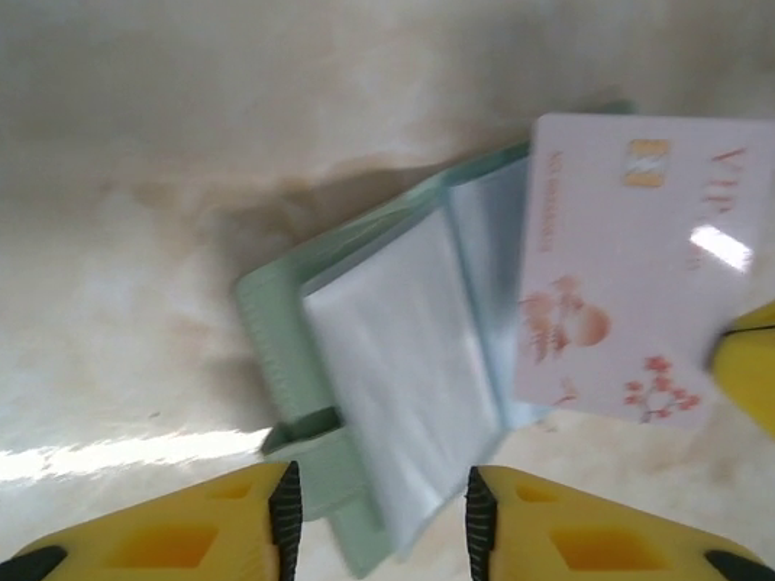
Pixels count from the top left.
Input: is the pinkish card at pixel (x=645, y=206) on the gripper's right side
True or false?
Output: True.
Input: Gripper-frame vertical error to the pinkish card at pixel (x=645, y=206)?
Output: It's 1.0 in up in the gripper's frame.
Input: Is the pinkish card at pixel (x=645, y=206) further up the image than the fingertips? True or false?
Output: True.
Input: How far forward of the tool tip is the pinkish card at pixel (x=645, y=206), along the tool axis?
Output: Close to 2.7 in.
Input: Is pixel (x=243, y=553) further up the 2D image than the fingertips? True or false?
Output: False.
